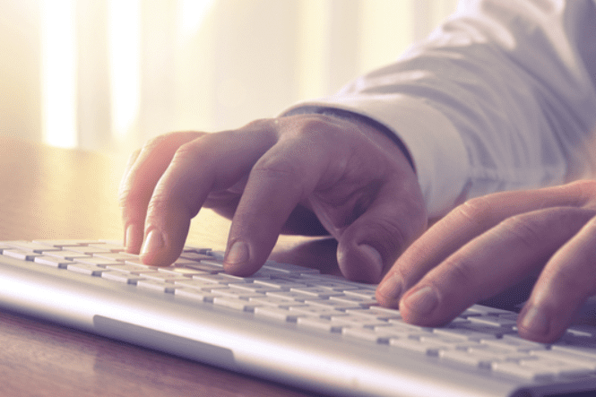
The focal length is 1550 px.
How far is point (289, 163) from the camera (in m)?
0.572
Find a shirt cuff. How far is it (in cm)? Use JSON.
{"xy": [418, 139], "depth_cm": 65.9}
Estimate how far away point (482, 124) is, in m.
0.723
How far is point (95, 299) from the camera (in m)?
0.493
